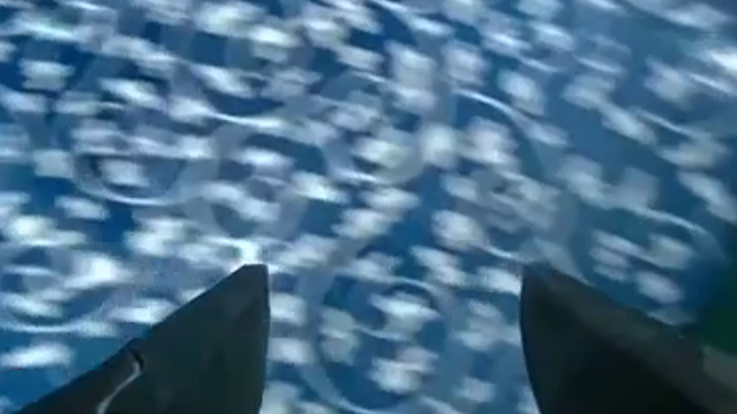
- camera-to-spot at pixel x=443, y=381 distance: 13.6 cm
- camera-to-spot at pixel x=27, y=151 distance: 14.7 cm
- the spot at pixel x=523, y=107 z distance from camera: 14.2 cm
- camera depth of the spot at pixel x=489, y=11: 14.5 cm
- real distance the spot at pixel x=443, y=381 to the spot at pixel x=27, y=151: 10.6 cm
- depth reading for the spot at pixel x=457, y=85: 14.3 cm
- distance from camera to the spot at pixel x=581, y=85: 14.1 cm
